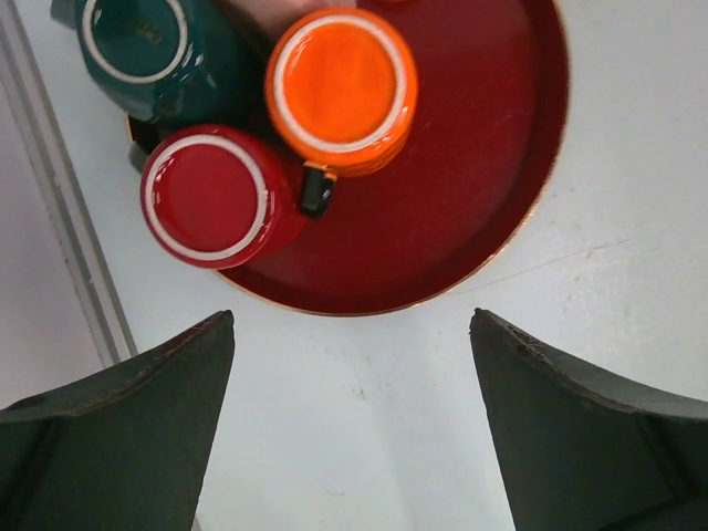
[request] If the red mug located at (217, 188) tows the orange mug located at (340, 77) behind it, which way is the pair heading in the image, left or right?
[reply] Left
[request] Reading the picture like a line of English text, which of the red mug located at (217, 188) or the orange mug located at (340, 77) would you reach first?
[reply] The red mug
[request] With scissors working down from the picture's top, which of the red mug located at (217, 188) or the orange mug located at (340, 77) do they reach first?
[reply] The orange mug
